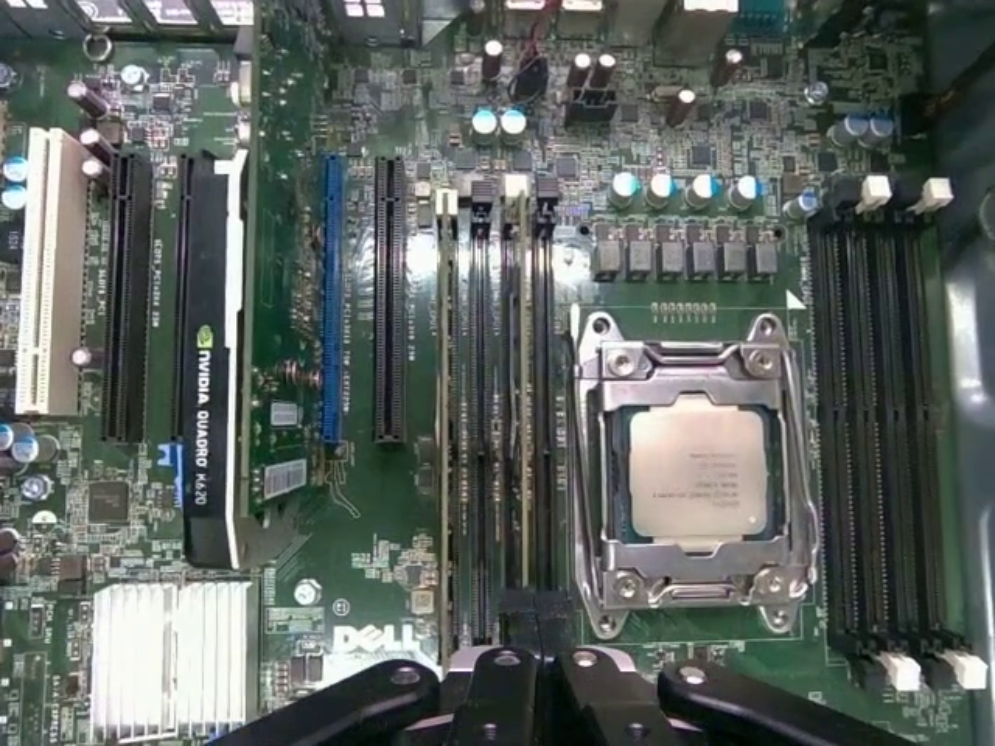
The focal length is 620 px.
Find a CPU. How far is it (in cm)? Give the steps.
Location: (692, 474)
Endpoints: (698, 395), (698, 546)
Size in pixels = 546 - 395 = 151 px
Actual size ~ 4.7 cm
Depth = focal length * actual size / size in pixels = 620 * 4.7 / 151 = 19.3 cm
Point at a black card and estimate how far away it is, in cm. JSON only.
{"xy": [210, 358], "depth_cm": 12.5}
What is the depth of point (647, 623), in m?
0.193
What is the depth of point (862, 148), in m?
0.211
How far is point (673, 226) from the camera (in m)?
0.204
